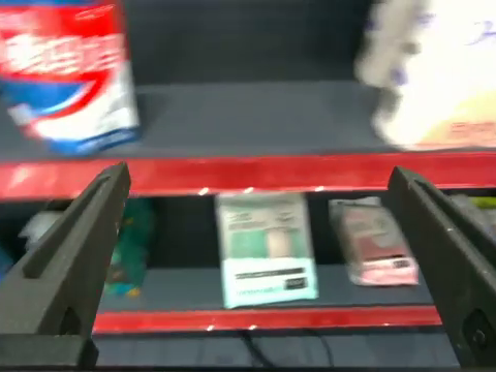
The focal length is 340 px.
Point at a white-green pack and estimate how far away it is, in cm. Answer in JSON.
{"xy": [270, 275], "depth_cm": 61.9}
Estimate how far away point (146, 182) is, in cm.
35.2
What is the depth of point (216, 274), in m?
0.662
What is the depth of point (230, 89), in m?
0.421
